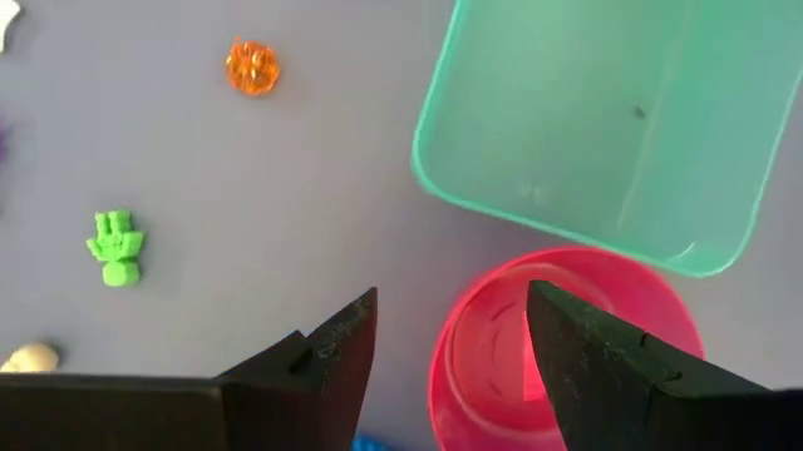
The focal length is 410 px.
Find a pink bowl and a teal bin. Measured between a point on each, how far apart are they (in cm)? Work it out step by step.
Pink bowl: pixel (492, 414), depth ~ 20.8 cm
Teal bin: pixel (609, 102), depth ~ 20.9 cm
Gap across the image ~ 17.2 cm
Depth gap = 20.9 - 20.8 = 0.1 cm
Distance = sqrt(gap across the image**2 + depth gap**2) = sqrt(17.2**2 + 0.1**2) = 17.2 cm
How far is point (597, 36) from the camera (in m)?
0.206
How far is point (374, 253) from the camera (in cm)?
20.5
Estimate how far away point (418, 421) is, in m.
0.212
